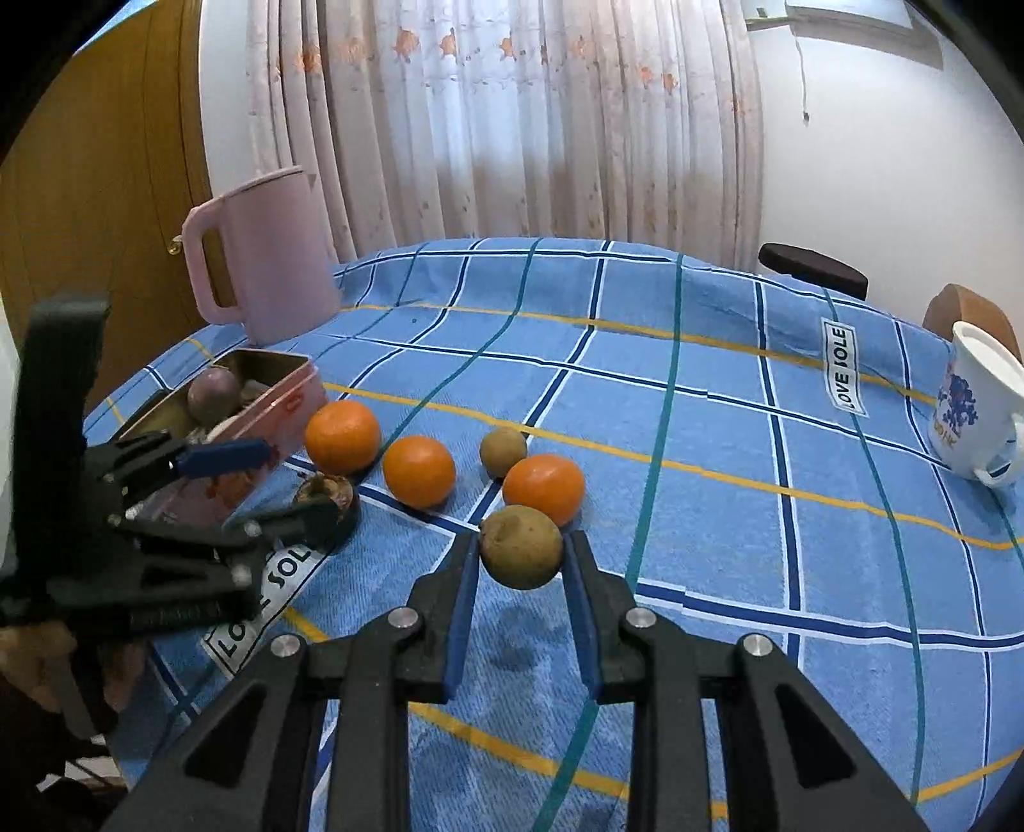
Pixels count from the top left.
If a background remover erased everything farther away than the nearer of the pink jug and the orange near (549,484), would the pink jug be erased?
yes
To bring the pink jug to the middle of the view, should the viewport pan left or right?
left
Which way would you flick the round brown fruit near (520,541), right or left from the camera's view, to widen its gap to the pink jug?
right
